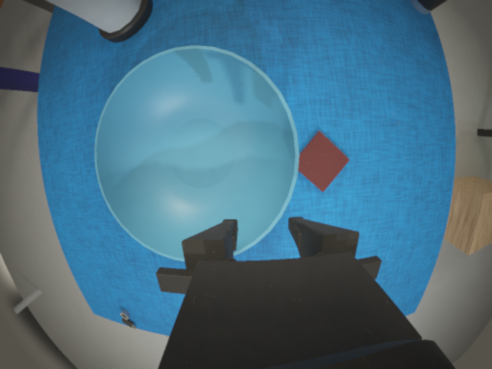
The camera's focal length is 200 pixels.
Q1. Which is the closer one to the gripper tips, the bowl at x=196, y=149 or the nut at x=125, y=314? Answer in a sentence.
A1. Relative to the fingertips, the closer of the bowl at x=196, y=149 and the nut at x=125, y=314 is the bowl.

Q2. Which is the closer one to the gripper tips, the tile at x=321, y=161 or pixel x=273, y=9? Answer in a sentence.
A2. Relative to the fingertips, the closer of the tile at x=321, y=161 and pixel x=273, y=9 is the tile at x=321, y=161.

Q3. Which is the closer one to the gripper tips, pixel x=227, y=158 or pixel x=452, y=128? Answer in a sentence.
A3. Relative to the fingertips, the closer of pixel x=227, y=158 and pixel x=452, y=128 is pixel x=227, y=158.

